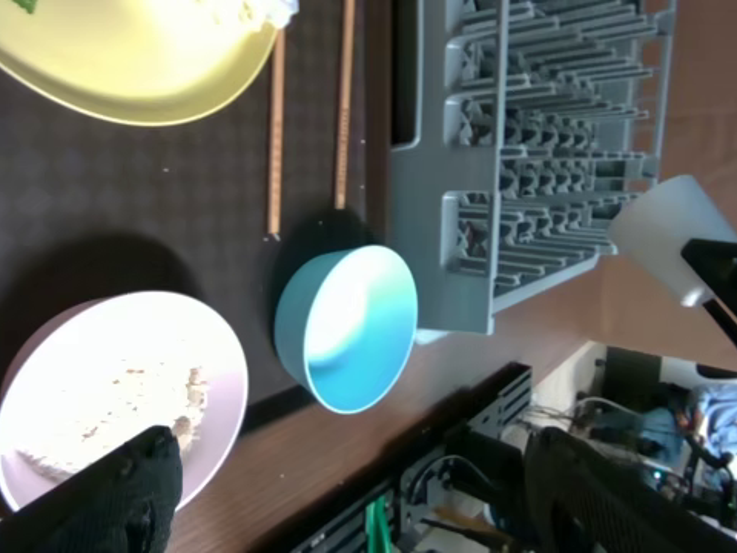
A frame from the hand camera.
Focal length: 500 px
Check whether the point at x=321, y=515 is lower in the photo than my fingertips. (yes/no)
Yes.
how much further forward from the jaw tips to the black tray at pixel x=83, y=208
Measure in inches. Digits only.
6.4
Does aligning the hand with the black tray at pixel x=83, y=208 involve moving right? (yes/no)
No.
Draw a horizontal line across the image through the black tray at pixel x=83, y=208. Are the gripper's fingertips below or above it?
Below.
